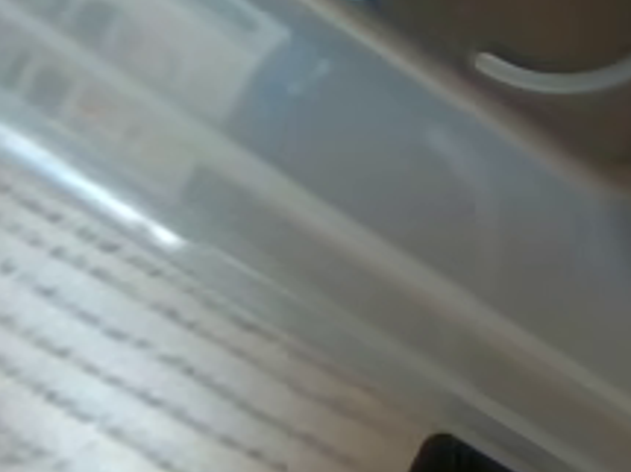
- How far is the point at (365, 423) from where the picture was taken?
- 0.190m
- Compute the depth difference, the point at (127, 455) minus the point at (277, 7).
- 0.028m
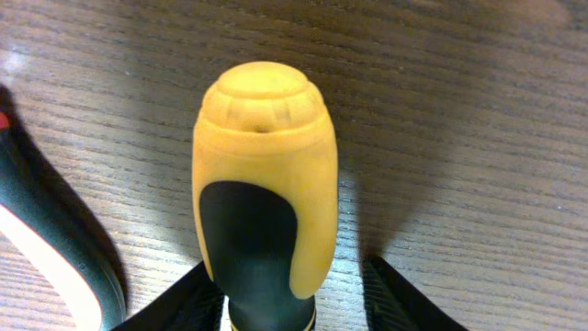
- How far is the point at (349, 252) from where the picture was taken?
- 0.091m
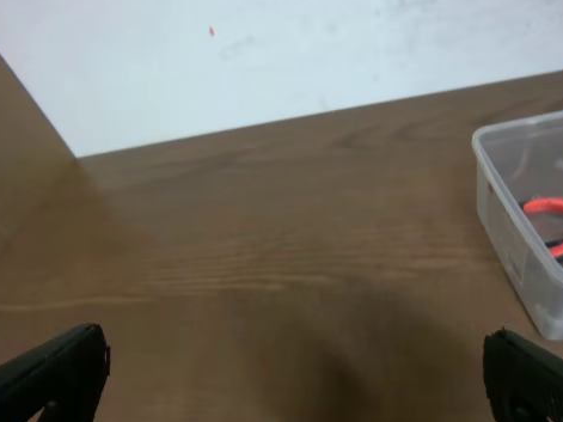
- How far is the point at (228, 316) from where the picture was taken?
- 0.405m
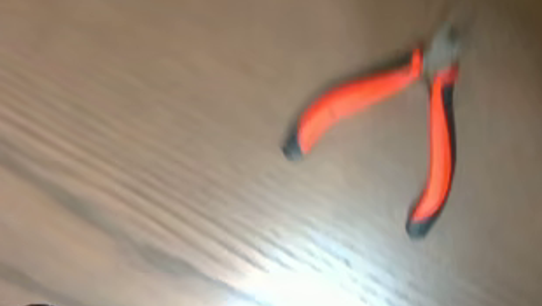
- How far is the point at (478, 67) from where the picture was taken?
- 0.269m
